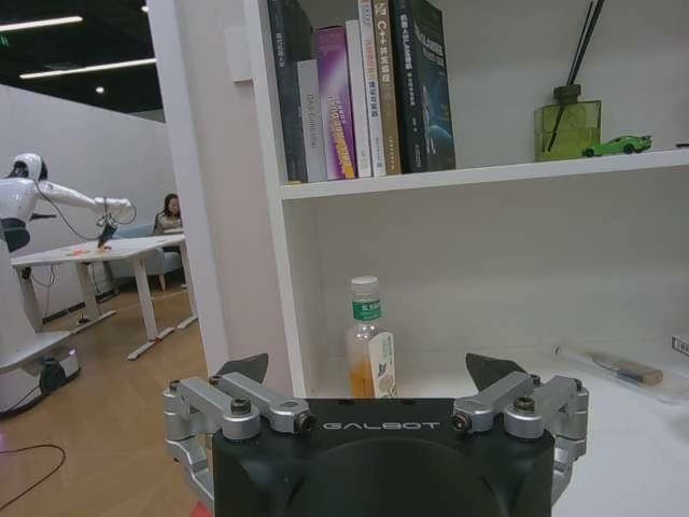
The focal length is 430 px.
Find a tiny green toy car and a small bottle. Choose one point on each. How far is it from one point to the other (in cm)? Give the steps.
Tiny green toy car: pixel (622, 144), depth: about 54.5 cm
Small bottle: pixel (369, 344), depth: about 59.4 cm
Gap in the image plane: about 42.1 cm
Depth gap = 59.4 - 54.5 = 4.9 cm
Straight-line distance = sqrt(gap in the image plane^2 + depth gap^2) = sqrt(42.1^2 + 4.9^2) = 42.4 cm
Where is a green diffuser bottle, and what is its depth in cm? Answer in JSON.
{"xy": [567, 124], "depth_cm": 68.9}
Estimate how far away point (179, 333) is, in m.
3.437
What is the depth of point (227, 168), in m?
0.800
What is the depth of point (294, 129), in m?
0.600
